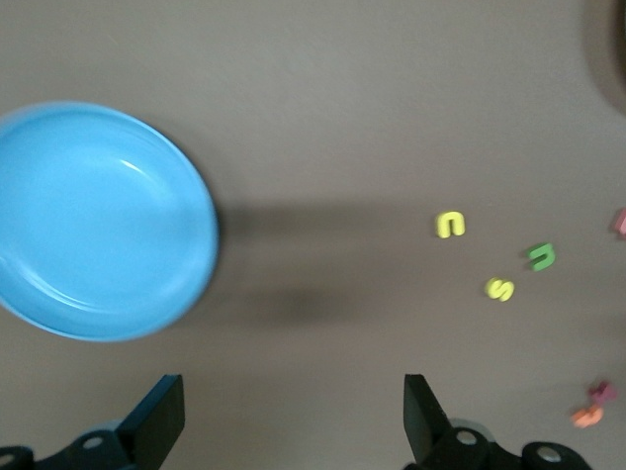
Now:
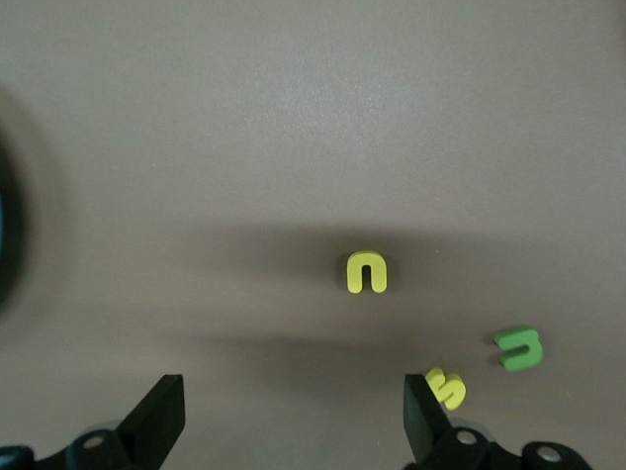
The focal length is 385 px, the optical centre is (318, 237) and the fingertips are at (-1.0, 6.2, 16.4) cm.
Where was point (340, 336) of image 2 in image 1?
[436, 267]
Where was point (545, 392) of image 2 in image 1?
[557, 280]
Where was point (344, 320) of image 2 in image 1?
[438, 256]
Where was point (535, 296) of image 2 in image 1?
[548, 223]
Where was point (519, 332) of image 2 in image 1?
[541, 247]
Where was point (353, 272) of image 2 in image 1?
[442, 224]
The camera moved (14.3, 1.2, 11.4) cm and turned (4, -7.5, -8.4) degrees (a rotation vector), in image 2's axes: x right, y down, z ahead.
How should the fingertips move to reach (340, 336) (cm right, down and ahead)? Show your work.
Same point in image 1: (436, 267)
Lens distortion: small
With the camera's turn undone = (436, 267) rotated by (-4, 7.5, 8.4) degrees = (487, 318)
Parallax in x = 487 - 340 = 147 px
Pixels from centre = 487 - 318 = 169 px
Depth = (focal length × move right - pixels from centre × move ahead) / parallax = (385 × 14.3 - 169 × 11.4) / 147 = (5505.5 - 1926.6) / 147 = 3578.9 / 147 = 24.3 cm
Right of the camera = (x - centre x) × depth / focal length = (340 - 318) × 24.3 / 385 = 1.4 cm
Down from the camera = (y - centre y) × depth / focal length = (336 - 237) × 24.3 / 385 = 6.2 cm
Offset = (right, down, depth) - fingertips = (1.4, 6.2, 24.3) - (-1.0, 6.2, 16.4) = (2.4, 0.0, 7.9) cm
Is that point where the fingertips would close? no
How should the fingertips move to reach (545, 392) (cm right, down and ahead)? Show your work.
Same point in image 1: (557, 280)
Lens distortion: small
With the camera's turn undone = (557, 280) rotated by (-4, 7.5, 8.4) degrees = (625, 356)
Parallax in x = 625 - 545 = 80 px
Pixels from centre = 625 - 318 = 307 px
Depth = (focal length × move right - pixels from centre × move ahead) / parallax = (385 × 14.3 - 307 × 11.4) / 80 = (5505.5 - 3499.8) / 80 = 2005.7 / 80 = 25.1 cm
Right of the camera ≈ 15.0 cm
Down from the camera ≈ 10.2 cm
Offset = (right, down, depth) - fingertips = (15.0, 10.2, 25.1) - (-1.0, 6.2, 16.4) = (16.0, 4.0, 8.7) cm
Is that point where the fingertips would close? no
